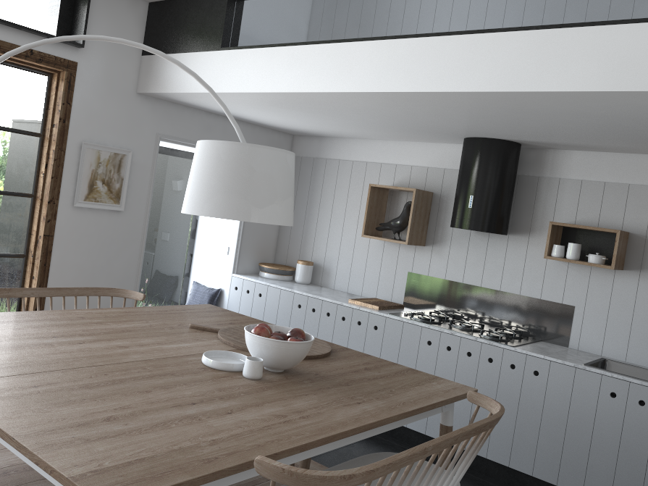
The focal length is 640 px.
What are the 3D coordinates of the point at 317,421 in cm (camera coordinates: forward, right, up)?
(225, -2, -62)

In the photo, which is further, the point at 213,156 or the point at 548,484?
the point at 548,484

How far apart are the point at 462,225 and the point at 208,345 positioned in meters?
2.39

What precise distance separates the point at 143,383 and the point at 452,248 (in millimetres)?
3400

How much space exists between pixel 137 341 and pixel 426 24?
2197 millimetres

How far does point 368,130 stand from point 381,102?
1356 millimetres

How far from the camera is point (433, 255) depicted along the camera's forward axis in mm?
5355

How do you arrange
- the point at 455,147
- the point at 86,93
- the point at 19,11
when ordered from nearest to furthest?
the point at 19,11 → the point at 86,93 → the point at 455,147

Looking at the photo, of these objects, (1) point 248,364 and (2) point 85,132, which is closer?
(1) point 248,364

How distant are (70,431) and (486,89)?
7.76 ft

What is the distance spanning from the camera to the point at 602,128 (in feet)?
12.1

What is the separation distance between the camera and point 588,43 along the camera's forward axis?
2848 millimetres

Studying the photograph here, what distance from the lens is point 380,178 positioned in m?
5.69

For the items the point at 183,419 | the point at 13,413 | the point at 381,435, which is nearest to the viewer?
the point at 13,413

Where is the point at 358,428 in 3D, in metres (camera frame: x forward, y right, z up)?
(2.27, 0.12, -0.65)

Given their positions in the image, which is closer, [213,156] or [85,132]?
[213,156]

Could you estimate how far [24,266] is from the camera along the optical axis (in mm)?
4441

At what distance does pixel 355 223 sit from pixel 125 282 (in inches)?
82.3

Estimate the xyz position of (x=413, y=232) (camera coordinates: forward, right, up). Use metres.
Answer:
(5.22, 0.72, 0.09)

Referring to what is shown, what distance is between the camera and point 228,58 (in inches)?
165

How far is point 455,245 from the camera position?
5239mm

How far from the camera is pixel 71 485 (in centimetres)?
153

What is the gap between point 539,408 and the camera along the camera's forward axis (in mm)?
4242
